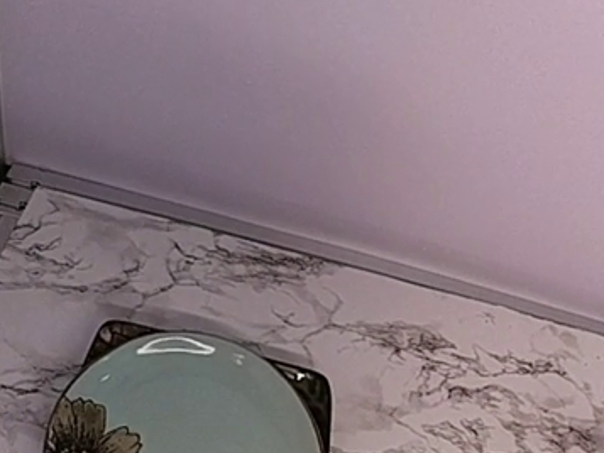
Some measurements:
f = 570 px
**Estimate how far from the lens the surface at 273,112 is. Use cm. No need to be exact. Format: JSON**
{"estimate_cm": 49}

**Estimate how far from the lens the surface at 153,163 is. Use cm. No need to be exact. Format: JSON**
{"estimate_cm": 54}

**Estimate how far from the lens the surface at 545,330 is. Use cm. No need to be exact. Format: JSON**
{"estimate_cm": 59}

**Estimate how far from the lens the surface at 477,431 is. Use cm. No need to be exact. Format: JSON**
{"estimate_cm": 48}

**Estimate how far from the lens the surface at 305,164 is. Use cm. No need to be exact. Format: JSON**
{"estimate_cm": 52}

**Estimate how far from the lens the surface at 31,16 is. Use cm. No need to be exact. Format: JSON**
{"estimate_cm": 43}

